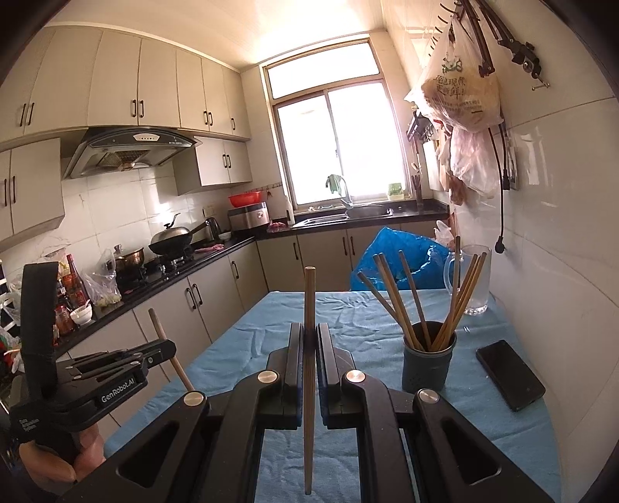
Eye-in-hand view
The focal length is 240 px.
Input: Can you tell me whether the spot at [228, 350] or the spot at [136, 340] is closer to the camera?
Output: The spot at [228, 350]
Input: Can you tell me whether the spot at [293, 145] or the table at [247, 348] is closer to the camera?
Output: The table at [247, 348]
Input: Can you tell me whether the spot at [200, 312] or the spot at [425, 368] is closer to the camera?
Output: The spot at [425, 368]
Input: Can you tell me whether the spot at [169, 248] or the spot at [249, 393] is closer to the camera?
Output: The spot at [249, 393]
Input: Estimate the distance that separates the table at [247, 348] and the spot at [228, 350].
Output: 4.7 centimeters
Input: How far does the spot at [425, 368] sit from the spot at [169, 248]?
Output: 148.3 centimeters
